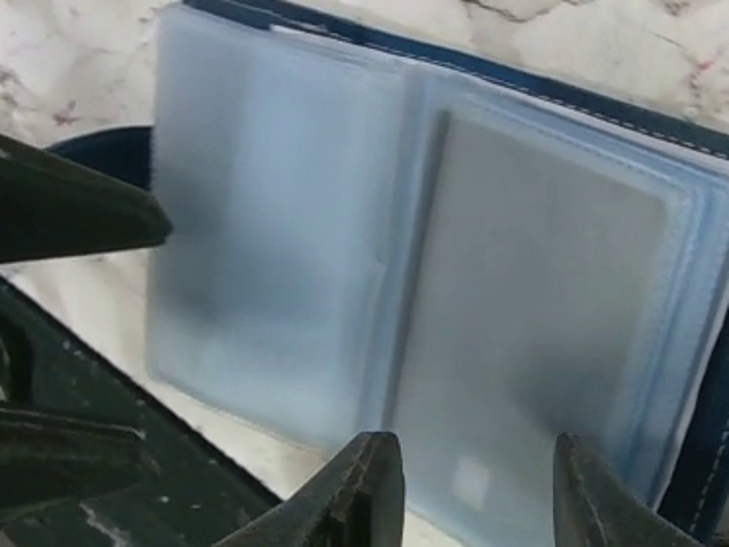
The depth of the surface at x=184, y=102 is 7.8in.
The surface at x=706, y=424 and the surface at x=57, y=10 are 8.8in apart.
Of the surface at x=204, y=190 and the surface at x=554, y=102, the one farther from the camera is the surface at x=204, y=190.
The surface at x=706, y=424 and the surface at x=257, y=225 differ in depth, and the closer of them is the surface at x=706, y=424.
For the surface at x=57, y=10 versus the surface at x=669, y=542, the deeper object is the surface at x=57, y=10.
